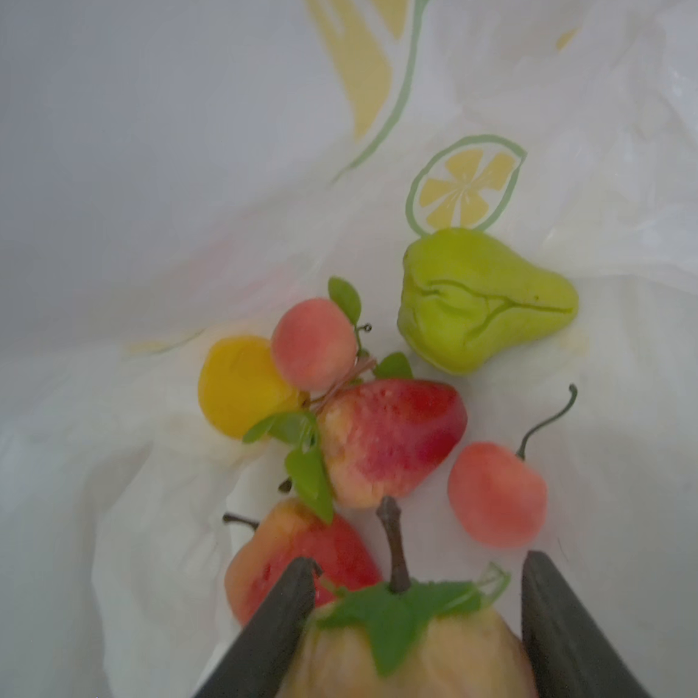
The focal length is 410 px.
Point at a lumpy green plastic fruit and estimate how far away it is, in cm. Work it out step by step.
Pixel: (480, 300)
Endpoints: (398, 328), (531, 264)
Span in pixels = √((531 − 398)² + (328 − 264)²) = 148 px
Actual span ≈ 6.9 cm
Distance from the camera = focal length × actual span / span in pixels = 410 × 6.9 / 148 = 19.1 cm
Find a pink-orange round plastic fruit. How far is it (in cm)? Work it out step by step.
Pixel: (313, 338)
Endpoints: (279, 372), (347, 319)
Span in pixels = √((347 − 279)² + (372 − 319)²) = 86 px
Actual span ≈ 3.5 cm
Distance from the camera = focal length × actual span / span in pixels = 410 × 3.5 / 86 = 16.7 cm
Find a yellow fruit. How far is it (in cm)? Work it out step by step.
Pixel: (245, 391)
Endpoints: (220, 340), (260, 420)
Span in pixels = √((260 − 220)² + (420 − 340)²) = 89 px
Actual span ≈ 4.2 cm
Distance from the camera = focal length × actual span / span in pixels = 410 × 4.2 / 89 = 19.3 cm
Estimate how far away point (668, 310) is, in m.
0.198
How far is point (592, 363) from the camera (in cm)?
19.8
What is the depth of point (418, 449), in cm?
17.0
